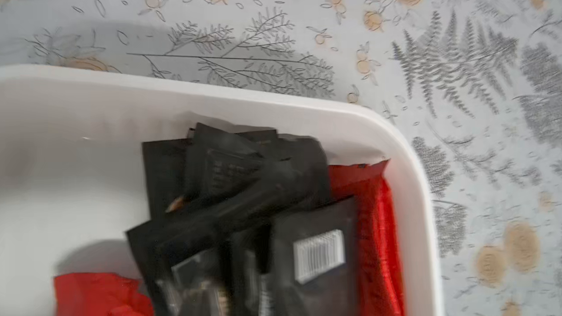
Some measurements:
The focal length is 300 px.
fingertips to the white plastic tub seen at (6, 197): 14.5 cm
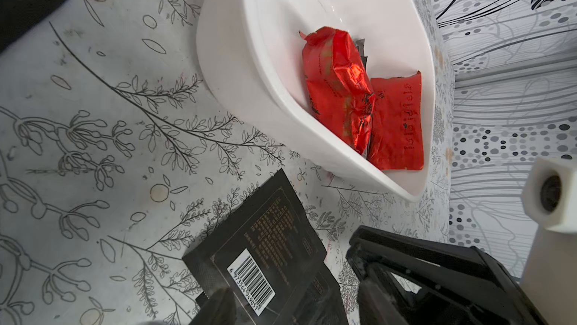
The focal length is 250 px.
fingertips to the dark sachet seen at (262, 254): 7.3 cm
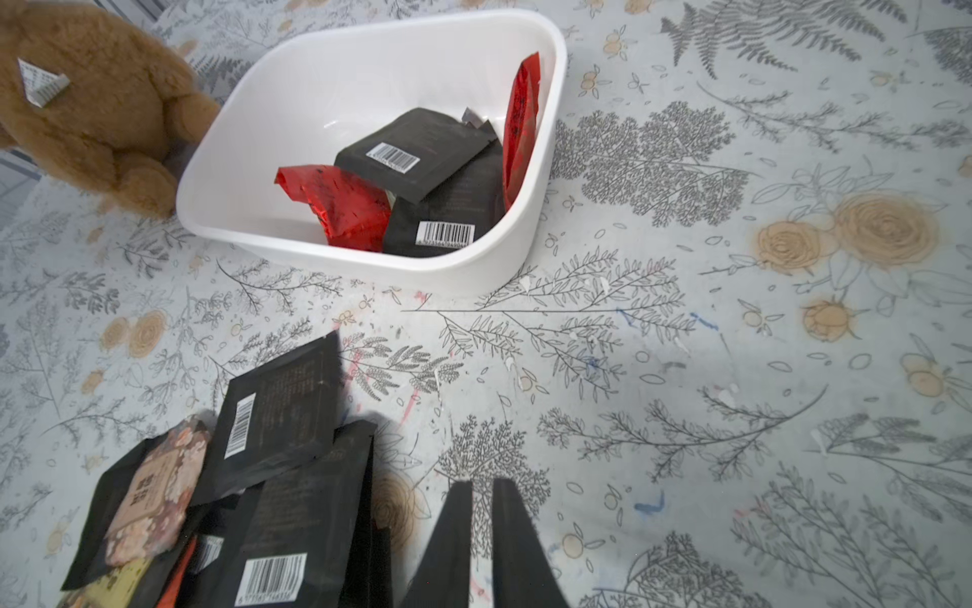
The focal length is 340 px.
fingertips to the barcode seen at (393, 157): 20.2 cm
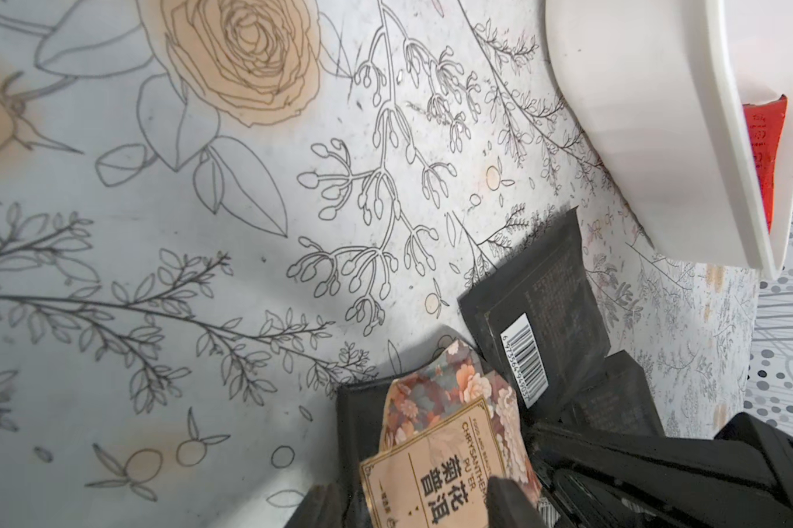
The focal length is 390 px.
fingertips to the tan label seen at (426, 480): 2.6 cm
